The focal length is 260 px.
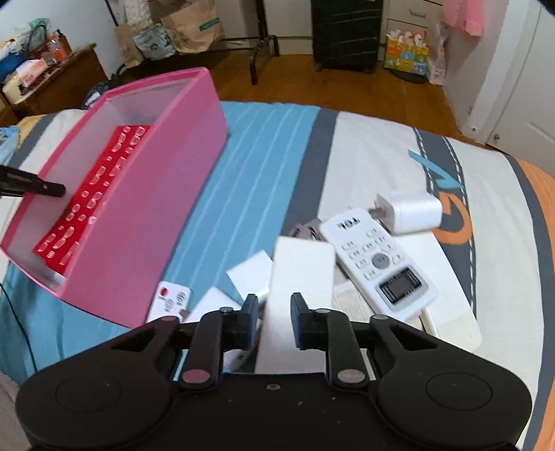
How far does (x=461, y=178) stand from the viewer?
0.283 metres

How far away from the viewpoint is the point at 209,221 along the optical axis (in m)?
0.283

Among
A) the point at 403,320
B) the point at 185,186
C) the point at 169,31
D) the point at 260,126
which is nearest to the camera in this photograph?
the point at 403,320

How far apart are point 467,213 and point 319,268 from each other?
0.203 meters

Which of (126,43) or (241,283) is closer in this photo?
(241,283)

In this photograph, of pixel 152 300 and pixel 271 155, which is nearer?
pixel 152 300

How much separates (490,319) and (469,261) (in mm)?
67

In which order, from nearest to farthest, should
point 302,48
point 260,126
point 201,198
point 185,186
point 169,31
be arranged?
1. point 185,186
2. point 201,198
3. point 260,126
4. point 169,31
5. point 302,48

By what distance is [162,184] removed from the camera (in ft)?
0.751

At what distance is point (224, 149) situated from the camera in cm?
34.3

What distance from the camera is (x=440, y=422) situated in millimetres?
34

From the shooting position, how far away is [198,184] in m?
0.292

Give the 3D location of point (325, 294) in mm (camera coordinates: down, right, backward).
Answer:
(53, 38, -197)

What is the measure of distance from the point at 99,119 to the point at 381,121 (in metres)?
0.441

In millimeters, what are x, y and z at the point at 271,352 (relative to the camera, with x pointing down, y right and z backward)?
(91, -4, -174)

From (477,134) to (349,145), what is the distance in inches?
43.19

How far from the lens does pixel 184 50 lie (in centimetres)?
116.5

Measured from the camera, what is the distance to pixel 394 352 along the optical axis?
6.2 cm

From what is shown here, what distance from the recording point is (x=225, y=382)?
53mm

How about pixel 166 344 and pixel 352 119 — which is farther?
pixel 352 119

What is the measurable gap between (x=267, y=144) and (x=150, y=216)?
0.187 m

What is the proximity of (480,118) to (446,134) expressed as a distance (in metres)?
0.198

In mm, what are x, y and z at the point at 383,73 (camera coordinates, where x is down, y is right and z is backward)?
(-886, 609, -1250)
